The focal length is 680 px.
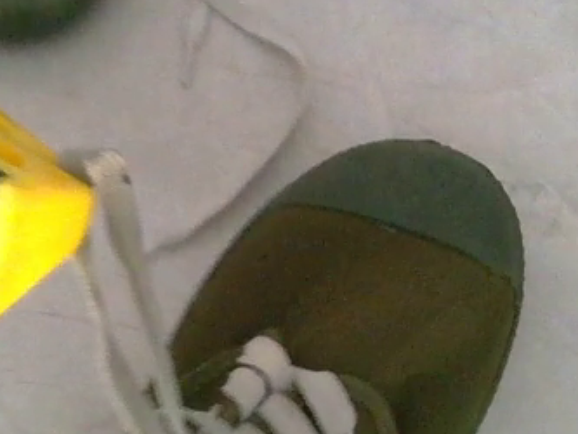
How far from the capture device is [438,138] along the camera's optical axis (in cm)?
28.4

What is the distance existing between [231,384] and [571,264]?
0.468 ft

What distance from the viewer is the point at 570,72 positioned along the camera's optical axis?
0.290 meters

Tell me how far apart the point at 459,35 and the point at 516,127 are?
49 millimetres

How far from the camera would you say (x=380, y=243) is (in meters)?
0.230

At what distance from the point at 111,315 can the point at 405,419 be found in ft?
0.403

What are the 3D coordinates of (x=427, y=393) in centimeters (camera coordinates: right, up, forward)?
(4.2, -5.3, 21.0)

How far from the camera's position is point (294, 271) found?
0.759 feet

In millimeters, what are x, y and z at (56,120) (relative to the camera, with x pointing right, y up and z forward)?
(-105, 44, 300)

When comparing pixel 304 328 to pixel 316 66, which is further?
pixel 316 66

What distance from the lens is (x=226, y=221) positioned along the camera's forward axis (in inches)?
10.92

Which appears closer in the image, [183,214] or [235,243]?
[235,243]

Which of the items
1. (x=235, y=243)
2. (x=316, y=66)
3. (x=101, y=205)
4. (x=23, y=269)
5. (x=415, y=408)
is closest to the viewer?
(x=23, y=269)

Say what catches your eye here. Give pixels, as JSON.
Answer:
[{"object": "lace", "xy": [146, 313]}]

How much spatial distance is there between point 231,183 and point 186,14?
0.090m

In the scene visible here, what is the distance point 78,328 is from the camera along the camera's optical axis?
26.5 centimetres

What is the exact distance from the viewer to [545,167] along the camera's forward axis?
276mm

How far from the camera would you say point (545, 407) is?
0.244m
